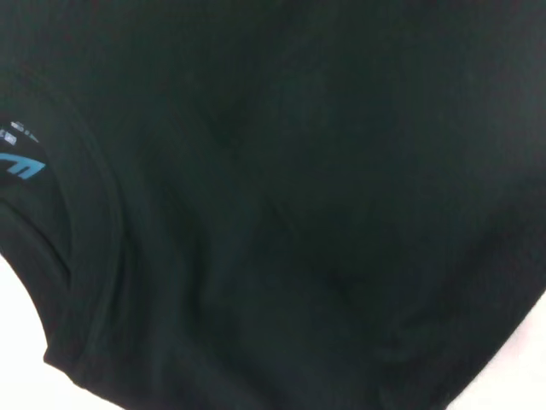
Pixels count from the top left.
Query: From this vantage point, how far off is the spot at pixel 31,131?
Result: 259 mm
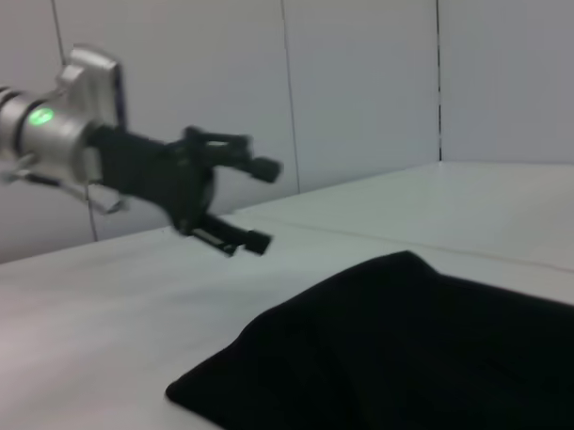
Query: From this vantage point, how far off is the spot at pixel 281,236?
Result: 744 mm
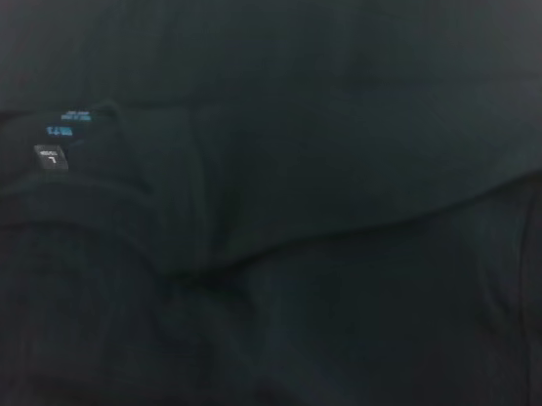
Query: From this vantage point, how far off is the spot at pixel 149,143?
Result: 313 mm
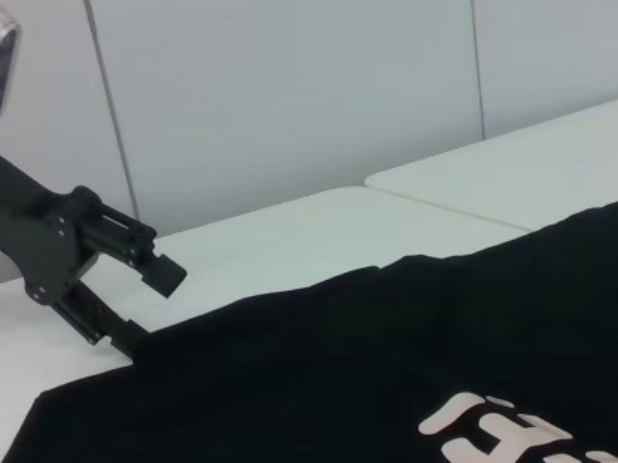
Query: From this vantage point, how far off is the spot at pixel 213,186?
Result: 865 mm
